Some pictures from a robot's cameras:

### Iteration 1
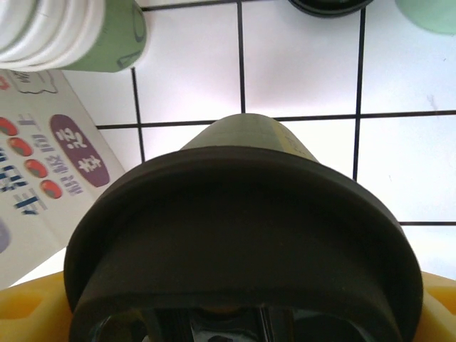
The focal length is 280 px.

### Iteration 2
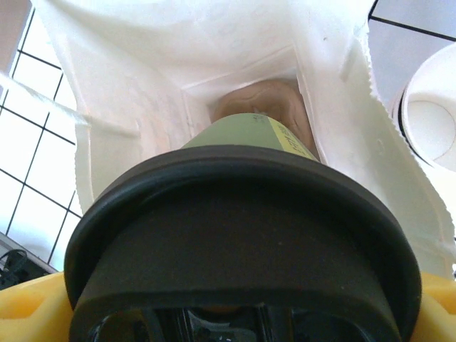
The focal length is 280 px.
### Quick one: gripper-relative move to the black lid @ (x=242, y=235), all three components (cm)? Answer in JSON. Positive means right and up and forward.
{"right_cm": 0.1, "up_cm": 4.1, "forward_cm": -2.8}


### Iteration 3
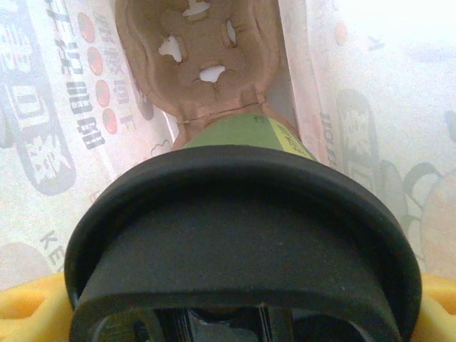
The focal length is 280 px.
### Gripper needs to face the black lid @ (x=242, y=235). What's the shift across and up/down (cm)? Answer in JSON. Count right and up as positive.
{"right_cm": 0.1, "up_cm": 4.1}

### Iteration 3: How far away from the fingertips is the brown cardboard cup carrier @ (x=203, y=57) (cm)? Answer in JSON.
{"estimate_cm": 13.9}


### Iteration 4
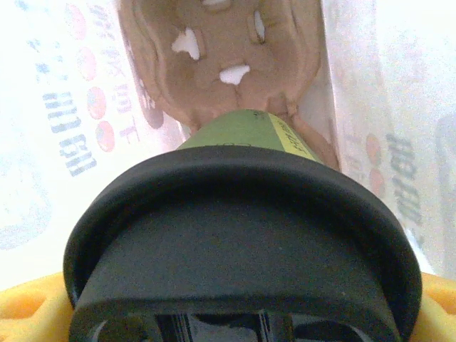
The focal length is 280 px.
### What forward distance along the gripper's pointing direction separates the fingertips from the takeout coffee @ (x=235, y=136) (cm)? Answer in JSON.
{"estimate_cm": 2.8}


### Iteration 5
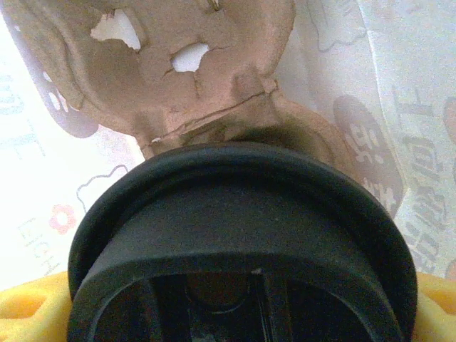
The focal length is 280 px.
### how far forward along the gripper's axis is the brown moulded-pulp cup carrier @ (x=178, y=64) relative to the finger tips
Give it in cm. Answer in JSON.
{"estimate_cm": 9.4}


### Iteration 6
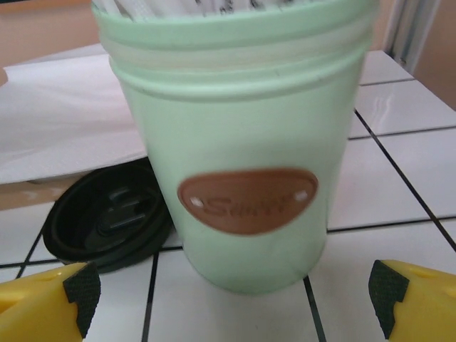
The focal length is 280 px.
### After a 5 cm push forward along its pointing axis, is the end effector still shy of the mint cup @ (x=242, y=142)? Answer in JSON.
{"estimate": false}

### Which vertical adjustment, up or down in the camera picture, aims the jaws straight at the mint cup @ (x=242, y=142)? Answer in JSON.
{"estimate": "up"}

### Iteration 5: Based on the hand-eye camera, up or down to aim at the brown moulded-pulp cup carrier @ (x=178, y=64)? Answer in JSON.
{"estimate": "up"}

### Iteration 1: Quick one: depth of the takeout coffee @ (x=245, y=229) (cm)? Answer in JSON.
{"estimate_cm": 5.0}

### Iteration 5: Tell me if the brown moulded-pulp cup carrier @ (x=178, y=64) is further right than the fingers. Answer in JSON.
{"estimate": false}

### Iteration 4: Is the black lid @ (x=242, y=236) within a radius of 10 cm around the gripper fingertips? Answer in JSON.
{"estimate": true}

